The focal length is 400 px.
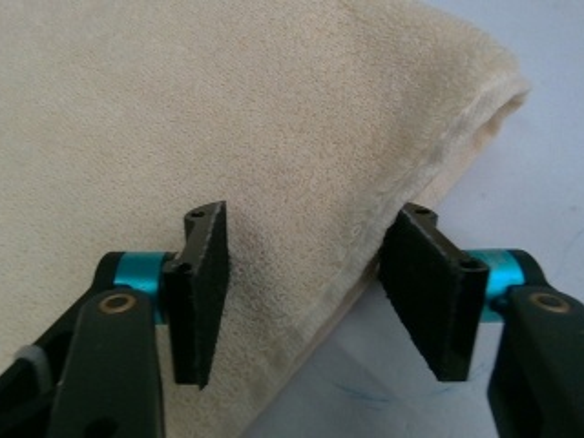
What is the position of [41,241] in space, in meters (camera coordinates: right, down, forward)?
(-0.064, 0.006, 0.096)

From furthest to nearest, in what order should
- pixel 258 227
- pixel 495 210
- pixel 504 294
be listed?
pixel 495 210 → pixel 258 227 → pixel 504 294

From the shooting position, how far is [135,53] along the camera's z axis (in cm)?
11.5

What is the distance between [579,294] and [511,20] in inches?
3.54

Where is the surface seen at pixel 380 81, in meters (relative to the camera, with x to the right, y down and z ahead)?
(0.022, -0.034, 0.099)

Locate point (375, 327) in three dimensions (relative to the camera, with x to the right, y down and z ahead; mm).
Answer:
(21, 28, 104)

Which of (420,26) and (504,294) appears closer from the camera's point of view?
(504,294)

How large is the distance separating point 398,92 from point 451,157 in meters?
0.020

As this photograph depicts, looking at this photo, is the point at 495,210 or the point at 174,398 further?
the point at 495,210

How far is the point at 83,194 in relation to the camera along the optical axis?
0.326ft

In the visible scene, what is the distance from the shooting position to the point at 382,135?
0.095 m

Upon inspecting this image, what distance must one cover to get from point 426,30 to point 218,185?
0.063 meters

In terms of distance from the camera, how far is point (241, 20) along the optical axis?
0.113 m

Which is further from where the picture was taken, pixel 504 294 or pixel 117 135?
pixel 117 135

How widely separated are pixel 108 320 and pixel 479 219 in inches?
3.83

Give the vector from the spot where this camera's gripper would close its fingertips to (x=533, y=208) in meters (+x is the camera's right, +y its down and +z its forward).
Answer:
(0.065, -0.009, 0.001)

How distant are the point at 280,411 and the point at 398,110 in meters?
0.076

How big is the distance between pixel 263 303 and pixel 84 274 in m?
0.045

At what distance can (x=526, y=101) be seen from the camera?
125 mm

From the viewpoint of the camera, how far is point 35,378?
0.188 feet

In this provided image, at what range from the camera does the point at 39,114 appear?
0.368 feet

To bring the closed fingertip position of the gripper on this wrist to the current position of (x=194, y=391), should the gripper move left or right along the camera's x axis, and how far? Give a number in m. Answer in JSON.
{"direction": "left", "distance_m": 0.022}

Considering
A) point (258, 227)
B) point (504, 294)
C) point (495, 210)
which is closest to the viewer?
point (504, 294)

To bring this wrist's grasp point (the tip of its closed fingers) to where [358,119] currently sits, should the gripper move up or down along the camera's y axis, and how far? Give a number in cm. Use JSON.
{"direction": "up", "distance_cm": 3.1}

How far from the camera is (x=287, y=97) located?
102 mm

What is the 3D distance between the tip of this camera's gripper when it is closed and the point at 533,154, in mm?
73

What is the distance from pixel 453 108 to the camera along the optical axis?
0.090 m
